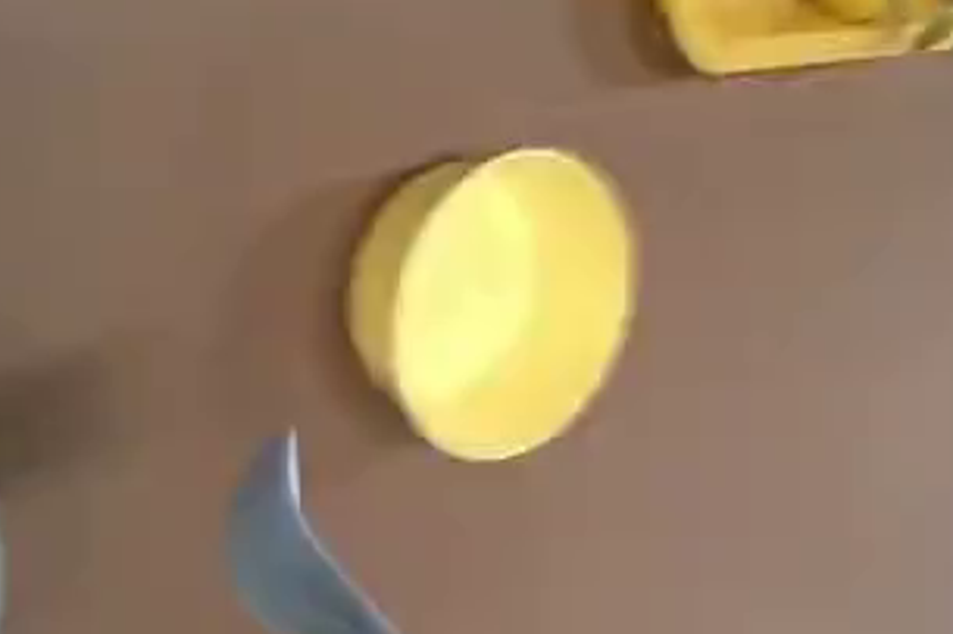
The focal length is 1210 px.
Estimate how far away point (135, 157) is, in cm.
38.3
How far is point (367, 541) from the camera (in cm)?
49.7
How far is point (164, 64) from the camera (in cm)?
38.1
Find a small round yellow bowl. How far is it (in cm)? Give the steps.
Pixel: (488, 292)
Opposite edges: (490, 160), (490, 457)
Apparent size = 457 - 160 = 297 px
Actual size ≈ 11.6 cm
Distance = focal length · actual size / apparent size = 1210 · 11.6 / 297 = 47.3 cm
